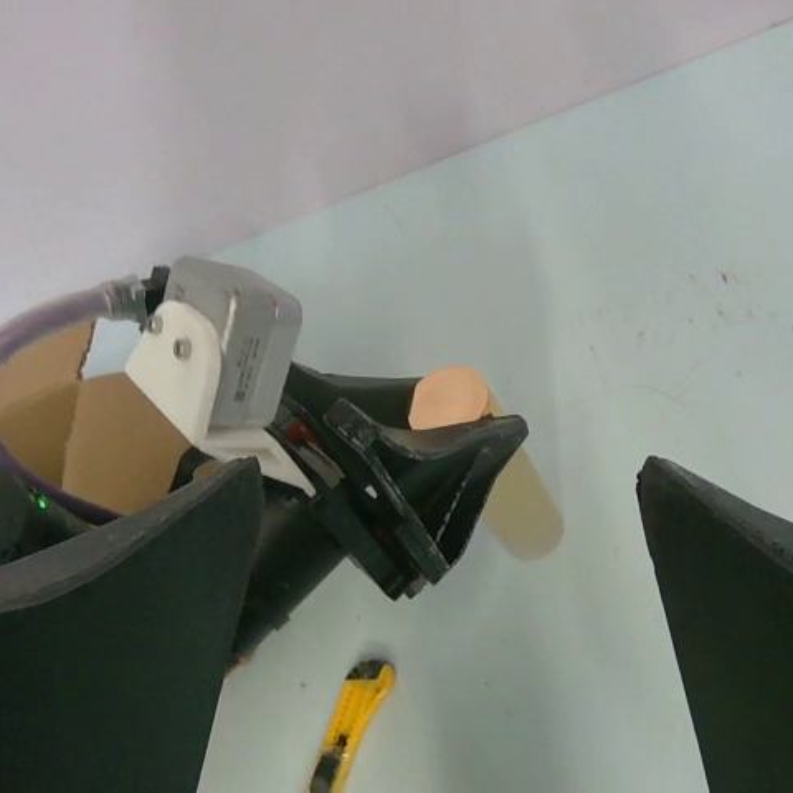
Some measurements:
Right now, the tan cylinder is 22.8cm from the gripper tips.
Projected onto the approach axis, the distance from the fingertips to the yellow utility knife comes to 3.1cm.
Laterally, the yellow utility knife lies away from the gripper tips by 5.2cm left.
